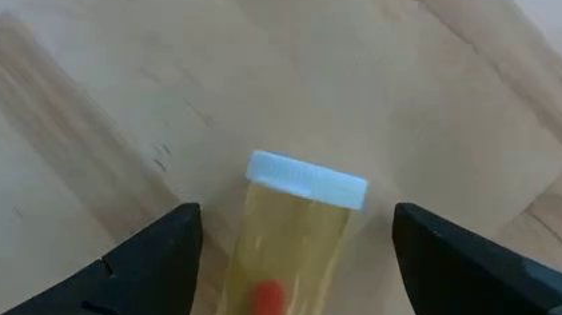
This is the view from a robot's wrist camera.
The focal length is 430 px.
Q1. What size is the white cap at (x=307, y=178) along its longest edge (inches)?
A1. About 1.1 inches, I think.

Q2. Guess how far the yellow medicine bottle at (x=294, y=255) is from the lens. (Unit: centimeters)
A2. 10.3 centimeters.

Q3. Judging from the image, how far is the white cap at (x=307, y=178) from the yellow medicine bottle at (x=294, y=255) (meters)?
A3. roughly 0.019 meters

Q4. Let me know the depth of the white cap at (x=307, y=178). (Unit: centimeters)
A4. Maybe 10.0 centimeters.

